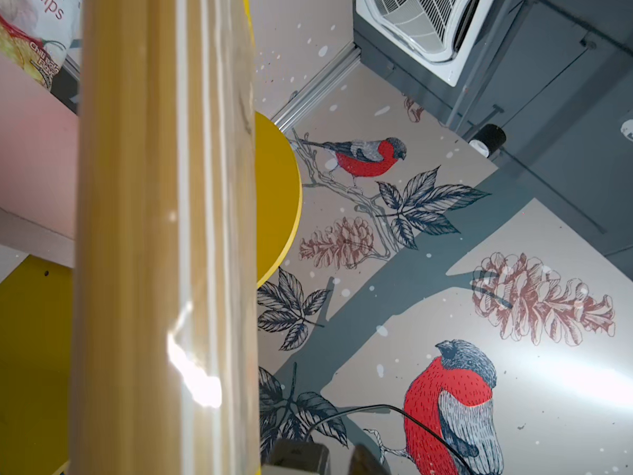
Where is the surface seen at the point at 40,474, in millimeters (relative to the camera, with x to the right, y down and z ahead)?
(-246, 200, 269)

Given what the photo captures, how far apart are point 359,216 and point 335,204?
6.1 centimetres

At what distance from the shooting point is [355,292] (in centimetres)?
81.1

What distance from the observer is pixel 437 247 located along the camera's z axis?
0.82 meters

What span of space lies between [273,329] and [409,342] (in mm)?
285

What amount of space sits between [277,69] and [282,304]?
488 millimetres

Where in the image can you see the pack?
(161,275)

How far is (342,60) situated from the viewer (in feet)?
3.06

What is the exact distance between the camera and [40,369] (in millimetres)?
297

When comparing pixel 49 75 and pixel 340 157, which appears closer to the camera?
pixel 49 75

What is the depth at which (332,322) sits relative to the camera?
0.80 m

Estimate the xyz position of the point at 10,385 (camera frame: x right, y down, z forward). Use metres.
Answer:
(-0.303, 0.138, 0.296)

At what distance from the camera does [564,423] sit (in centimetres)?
74.7

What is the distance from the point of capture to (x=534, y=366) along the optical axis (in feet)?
2.51

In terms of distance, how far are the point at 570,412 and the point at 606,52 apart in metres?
2.69

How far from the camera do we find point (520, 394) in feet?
2.49

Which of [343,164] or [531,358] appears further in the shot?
[343,164]
